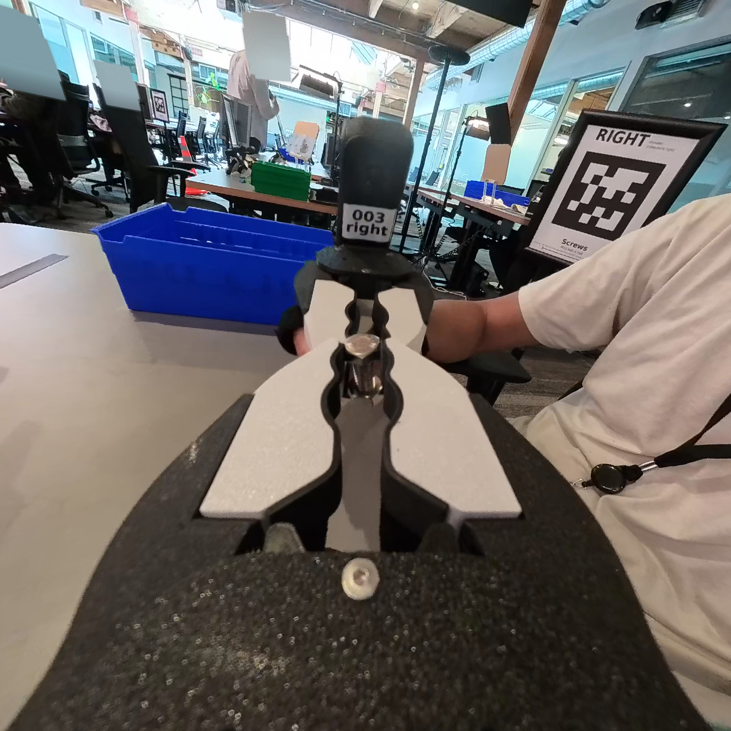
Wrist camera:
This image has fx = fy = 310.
1. depth of the spot at [689, 249]
Report lengths in cm.
33.1 cm
2. Compute the norm of the vector from the blue bin seen at [205, 261] to the spot at [713, 34]. Report lengths in cm.
480.8 cm
3. How far is the bolt seen at [361, 369] from where the picture was taken in cm?
13.2 cm
4. Could you estimate how far the blue bin seen at [205, 261] is from the camera in cm?
37.6 cm
5. Find the real distance, not the image one, between the spot at [622, 104] and the bolt seen at [361, 369]. Report lengths in cm.
521.1 cm
6. What's the range from the camera to the spot at [622, 104] in cm?
339.9 cm
7. Give the 3D distance separating the spot at [698, 519] and the spot at [412, 488]. Report lengths in cm.
39.6 cm
